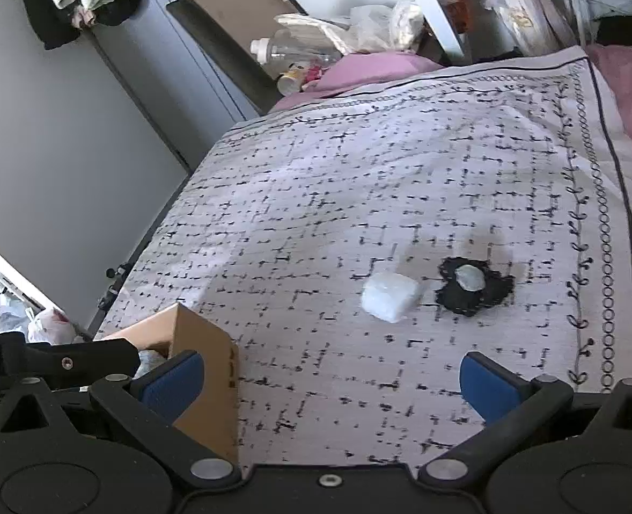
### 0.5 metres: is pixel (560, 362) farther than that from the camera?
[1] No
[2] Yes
1

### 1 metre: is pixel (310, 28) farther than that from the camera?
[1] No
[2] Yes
1

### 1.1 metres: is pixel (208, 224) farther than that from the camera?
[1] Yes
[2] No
2

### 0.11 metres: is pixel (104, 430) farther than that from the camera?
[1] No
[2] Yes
1

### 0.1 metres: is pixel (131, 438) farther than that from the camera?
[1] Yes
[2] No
2

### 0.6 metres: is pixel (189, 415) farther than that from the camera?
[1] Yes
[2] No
2

